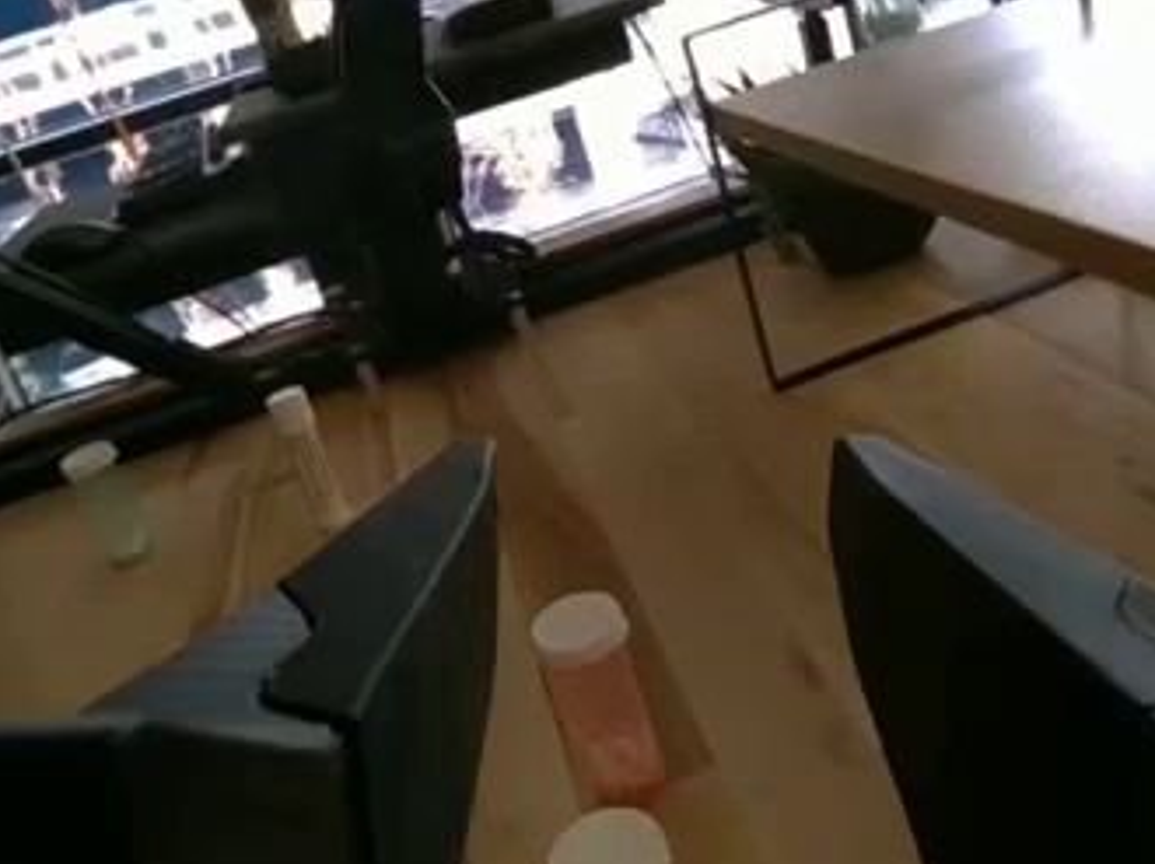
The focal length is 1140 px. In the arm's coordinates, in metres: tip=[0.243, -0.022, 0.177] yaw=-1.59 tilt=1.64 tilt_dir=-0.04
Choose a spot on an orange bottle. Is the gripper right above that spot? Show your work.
Orange bottle: at (596, 687)
Where the gripper would land: below the picture
Offset right in the picture ≈ -0.046 m
Offset up in the picture ≈ 0.178 m
Picture right, in the arm's axes = (cos(yaw), sin(yaw)) = (cos(-1.59), sin(-1.59)) = (-0.019, -1.000)
Picture up, in the arm's axes = (-sin(yaw), cos(yaw)) = (1.000, -0.019)
Move = offset right · picture right + offset up · picture up = -0.046 · (-0.019, -1.000) + 0.178 · (1.000, -0.019) = (0.179, 0.043) m
Goal = tip + move = (0.243, -0.022) + (0.179, 0.043) = (0.422, 0.021) m
Length of the move = √(0.179² + 0.043²) = 0.184 m
Lined up (within 0.02 m)? 0.184 ≥ 0.02, so no
